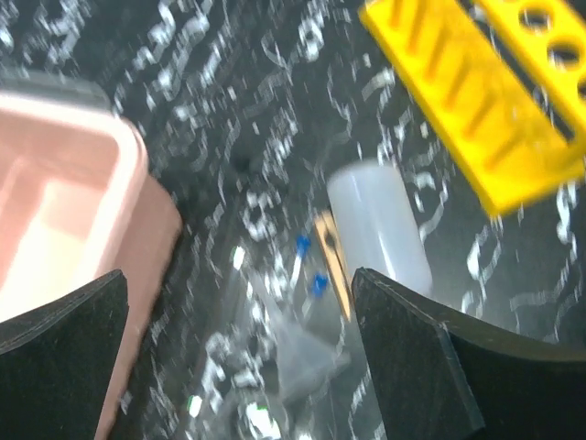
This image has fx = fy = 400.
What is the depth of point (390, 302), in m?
0.11
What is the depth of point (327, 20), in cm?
40.5
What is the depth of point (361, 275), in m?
0.14
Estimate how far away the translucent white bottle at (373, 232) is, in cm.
30.6
